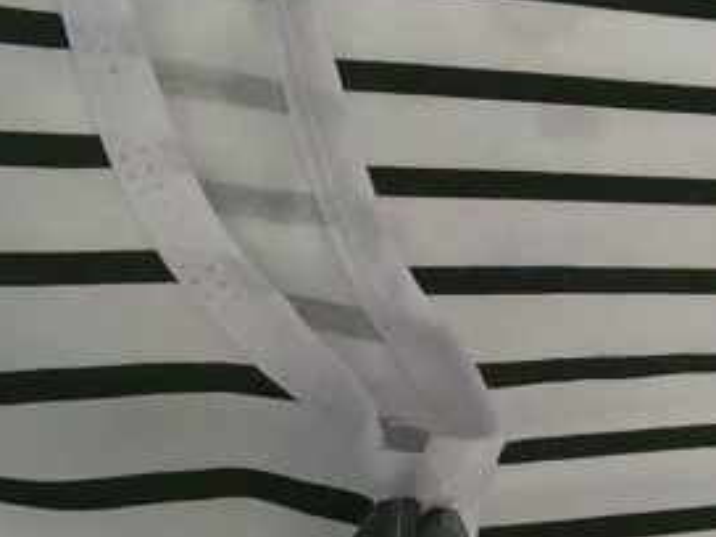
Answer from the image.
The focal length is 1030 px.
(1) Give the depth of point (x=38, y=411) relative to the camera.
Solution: I'd estimate 18.3 centimetres.
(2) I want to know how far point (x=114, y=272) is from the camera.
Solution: I'd say 18.3 centimetres.
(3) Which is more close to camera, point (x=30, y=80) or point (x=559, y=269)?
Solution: Point (x=30, y=80) is closest.
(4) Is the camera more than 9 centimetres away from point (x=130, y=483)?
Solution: Yes
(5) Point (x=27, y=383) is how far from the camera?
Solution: The depth is 18.2 centimetres.
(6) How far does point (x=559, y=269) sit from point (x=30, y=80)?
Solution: roughly 10.2 centimetres
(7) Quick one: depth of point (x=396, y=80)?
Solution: About 18.9 centimetres.
